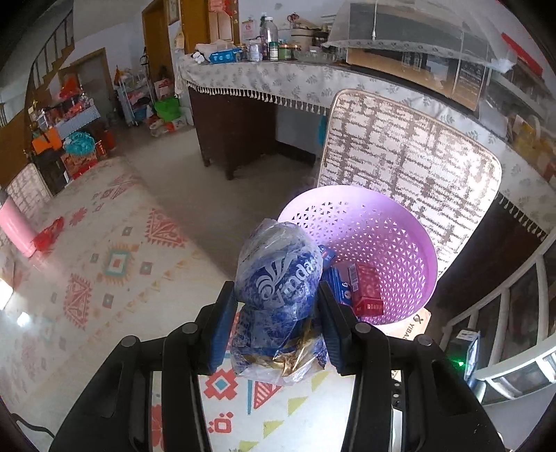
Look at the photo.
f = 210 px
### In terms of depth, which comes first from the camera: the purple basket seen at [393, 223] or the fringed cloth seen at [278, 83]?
From the camera's viewpoint, the closer of the purple basket seen at [393, 223] and the fringed cloth seen at [278, 83] is the purple basket.

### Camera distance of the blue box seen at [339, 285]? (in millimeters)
In camera coordinates, the blue box seen at [339, 285] has a depth of 335mm.

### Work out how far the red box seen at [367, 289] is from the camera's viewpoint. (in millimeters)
From the lens, the red box seen at [367, 289] is about 315mm away.

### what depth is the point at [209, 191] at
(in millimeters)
The estimated depth of the point at [209, 191] from the camera is 1518mm.

